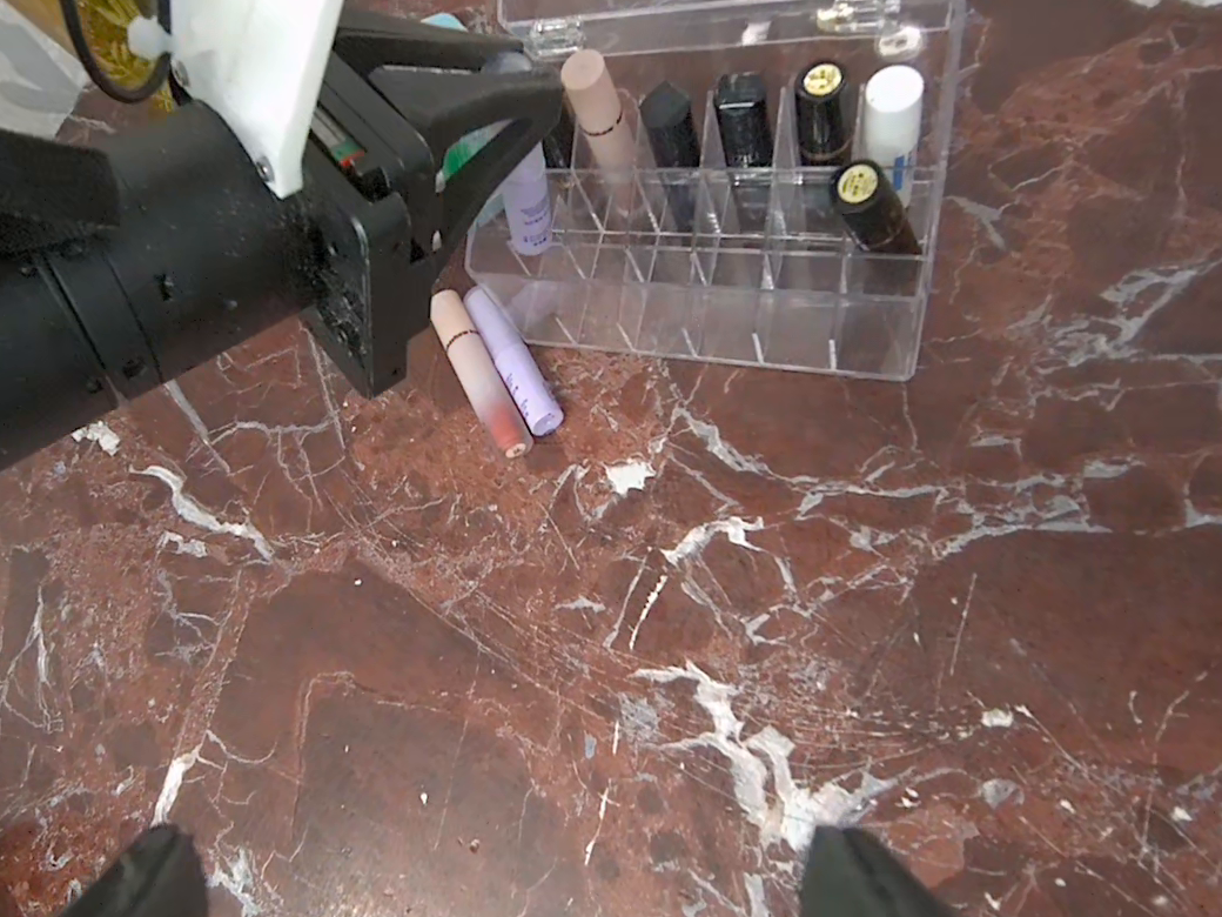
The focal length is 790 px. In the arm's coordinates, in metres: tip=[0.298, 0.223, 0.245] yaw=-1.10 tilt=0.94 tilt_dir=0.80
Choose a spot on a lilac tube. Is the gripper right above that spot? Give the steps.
Lilac tube: at (512, 359)
Going straight down, the gripper lands at: (754, 801)
Gap right in the picture ≈ -0.089 m
Gap up in the picture ≈ 0.178 m
Picture right, in the arm's axes = (cos(yaw), sin(yaw)) = (cos(-1.10), sin(-1.10)) = (0.454, -0.891)
Picture up, in the arm's axes = (-sin(yaw), cos(yaw)) = (0.891, 0.454)
Move = gap right × picture right + gap up × picture up = -0.089 × (0.454, -0.891) + 0.178 × (0.891, 0.454) = (0.118, 0.160) m
Goal = tip + move = (0.298, 0.223) + (0.118, 0.160) = (0.416, 0.383) m
Distance to move = √(0.118² + 0.160²) = 0.199 m
Lined up (within 0.02 m)? 0.199 ≥ 0.02, so no
